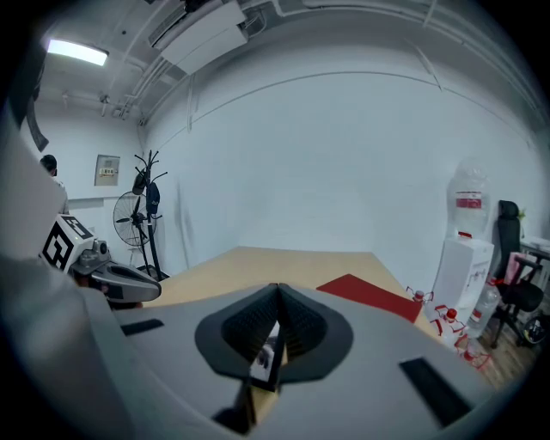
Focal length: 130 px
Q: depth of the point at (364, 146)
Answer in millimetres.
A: 689 millimetres
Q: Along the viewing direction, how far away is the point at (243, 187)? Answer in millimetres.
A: 1017 millimetres
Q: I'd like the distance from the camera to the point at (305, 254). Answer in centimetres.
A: 82.2 centimetres
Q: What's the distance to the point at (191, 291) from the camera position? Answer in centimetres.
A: 43.1 centimetres
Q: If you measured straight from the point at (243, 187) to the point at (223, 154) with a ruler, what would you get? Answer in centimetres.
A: 40.9 centimetres
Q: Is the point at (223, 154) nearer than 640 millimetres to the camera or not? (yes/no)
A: no
